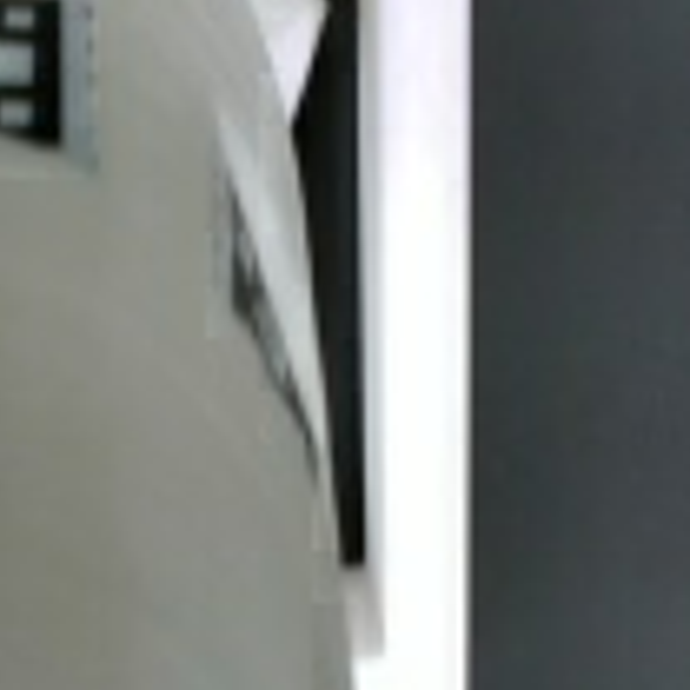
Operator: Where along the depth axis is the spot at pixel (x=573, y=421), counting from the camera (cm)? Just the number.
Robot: 28.7
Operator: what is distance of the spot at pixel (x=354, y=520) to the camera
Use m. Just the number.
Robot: 0.280
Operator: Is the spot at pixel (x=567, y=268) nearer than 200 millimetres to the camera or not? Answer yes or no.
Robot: No.
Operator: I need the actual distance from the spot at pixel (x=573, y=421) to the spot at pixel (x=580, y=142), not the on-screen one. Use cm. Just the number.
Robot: 4.3
